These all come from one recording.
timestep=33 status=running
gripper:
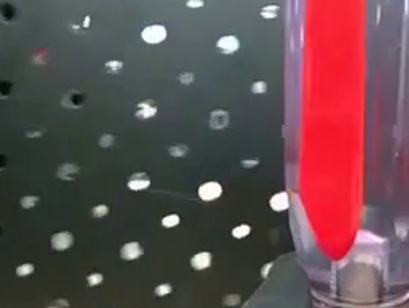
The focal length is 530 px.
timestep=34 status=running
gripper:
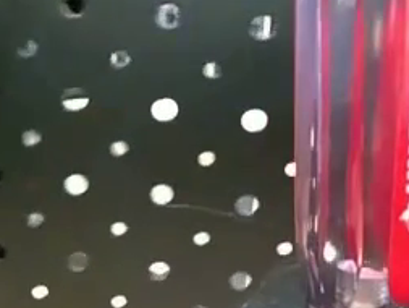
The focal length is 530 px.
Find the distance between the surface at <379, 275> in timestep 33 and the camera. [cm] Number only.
8.1

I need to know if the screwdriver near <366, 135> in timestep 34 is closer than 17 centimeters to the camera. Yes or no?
Yes

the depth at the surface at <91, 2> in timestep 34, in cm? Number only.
15.3

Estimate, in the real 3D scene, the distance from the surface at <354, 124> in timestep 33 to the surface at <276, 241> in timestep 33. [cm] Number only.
11.6

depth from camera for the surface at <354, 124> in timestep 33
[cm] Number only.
7.6

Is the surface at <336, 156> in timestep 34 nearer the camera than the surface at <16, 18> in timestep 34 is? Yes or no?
Yes

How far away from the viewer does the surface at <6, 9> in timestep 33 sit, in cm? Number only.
20.2

